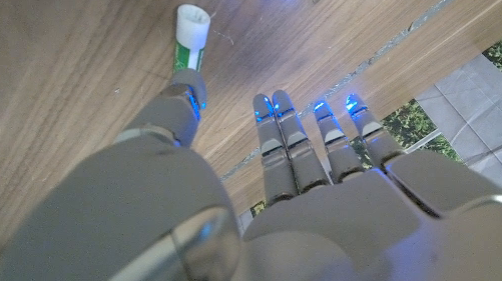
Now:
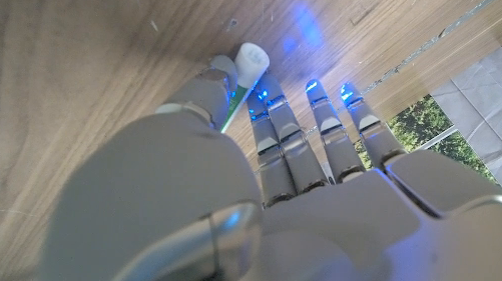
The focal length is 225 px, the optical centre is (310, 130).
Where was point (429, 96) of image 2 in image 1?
[414, 101]
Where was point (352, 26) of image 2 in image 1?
[312, 4]
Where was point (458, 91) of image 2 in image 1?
[441, 95]
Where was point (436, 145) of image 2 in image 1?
[421, 148]
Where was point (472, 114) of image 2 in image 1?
[455, 118]
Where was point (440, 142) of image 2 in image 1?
[425, 145]
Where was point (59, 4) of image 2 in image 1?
out of view
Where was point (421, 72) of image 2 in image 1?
[399, 70]
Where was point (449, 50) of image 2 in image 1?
[424, 48]
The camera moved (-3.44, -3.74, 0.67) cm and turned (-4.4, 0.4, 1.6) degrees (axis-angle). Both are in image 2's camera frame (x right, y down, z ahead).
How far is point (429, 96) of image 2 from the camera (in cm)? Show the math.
Same point in image 1: (414, 101)
Lens distortion: small
Corrected for the turn = (414, 101) rotated by (4.4, -0.4, -1.6) degrees = (412, 80)
Shift in x = 412 − 429 = -17 px
Pixels from centre = 412 − 310 = 102 px
Depth = (focal length × move right − pixels from centre × move ahead) ÷ shift = (225 × (-3.44) − 102 × 0.67) ÷ (-17) = (-774 − 68.34) ÷ (-17) = -842.34 ÷ (-17) = 49.5 cm
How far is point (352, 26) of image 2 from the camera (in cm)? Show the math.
Same point in image 1: (312, 4)
Lens distortion: small, but non-square pixels can throw off triangulation
Depth by eye ≈ 17.2 cm
